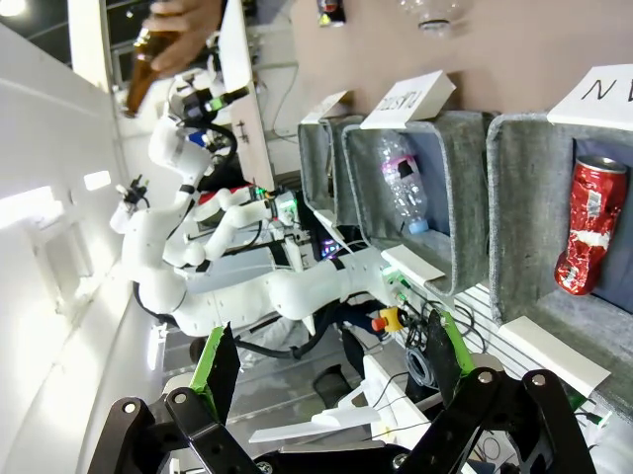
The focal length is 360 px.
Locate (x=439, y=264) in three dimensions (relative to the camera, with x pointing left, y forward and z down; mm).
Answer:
(-187, 527, 31)

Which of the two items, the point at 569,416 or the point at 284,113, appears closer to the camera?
the point at 569,416

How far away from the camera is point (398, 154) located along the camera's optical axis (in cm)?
56.4

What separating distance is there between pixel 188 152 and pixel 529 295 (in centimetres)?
88.0

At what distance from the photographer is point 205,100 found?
0.835 metres

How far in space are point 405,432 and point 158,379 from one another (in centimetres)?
349.5

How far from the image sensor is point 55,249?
7.787 feet

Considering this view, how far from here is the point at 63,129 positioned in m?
2.974

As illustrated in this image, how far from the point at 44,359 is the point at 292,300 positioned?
2.002 m

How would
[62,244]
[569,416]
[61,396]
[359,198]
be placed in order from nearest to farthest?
[569,416]
[359,198]
[61,396]
[62,244]

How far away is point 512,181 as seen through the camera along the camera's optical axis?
312mm

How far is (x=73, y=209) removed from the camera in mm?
2910

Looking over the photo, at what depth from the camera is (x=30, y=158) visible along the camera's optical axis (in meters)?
2.216

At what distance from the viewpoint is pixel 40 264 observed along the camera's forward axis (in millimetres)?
2088

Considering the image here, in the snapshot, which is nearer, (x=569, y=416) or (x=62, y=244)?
(x=569, y=416)

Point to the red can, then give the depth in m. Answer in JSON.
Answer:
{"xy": [588, 227], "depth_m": 0.259}

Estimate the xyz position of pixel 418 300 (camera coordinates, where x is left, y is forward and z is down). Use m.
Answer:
(-0.273, 0.934, 0.153)

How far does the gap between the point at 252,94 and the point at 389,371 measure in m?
1.510
